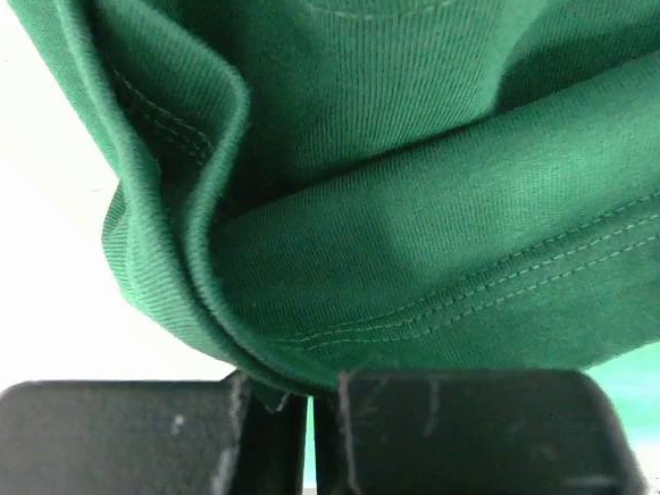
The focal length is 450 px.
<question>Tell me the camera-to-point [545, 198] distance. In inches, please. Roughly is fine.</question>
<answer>Estimated at 3 inches.</answer>
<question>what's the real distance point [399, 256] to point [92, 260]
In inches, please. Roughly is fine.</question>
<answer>approx 4 inches</answer>
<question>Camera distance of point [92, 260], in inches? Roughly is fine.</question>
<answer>Roughly 6 inches from the viewpoint.</answer>
